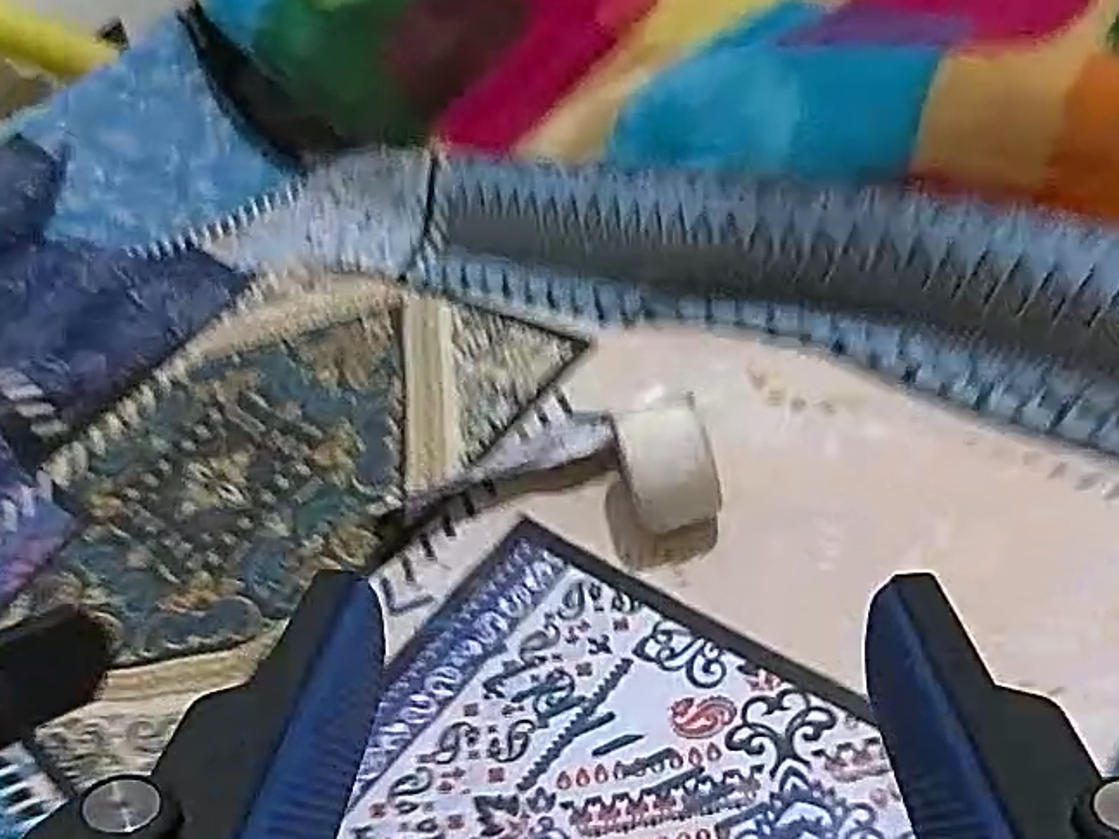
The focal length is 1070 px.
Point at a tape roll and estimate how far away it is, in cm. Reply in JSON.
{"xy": [668, 469], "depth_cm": 29.7}
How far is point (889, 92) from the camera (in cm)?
40.8
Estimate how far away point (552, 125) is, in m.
0.545
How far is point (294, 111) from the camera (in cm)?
69.3
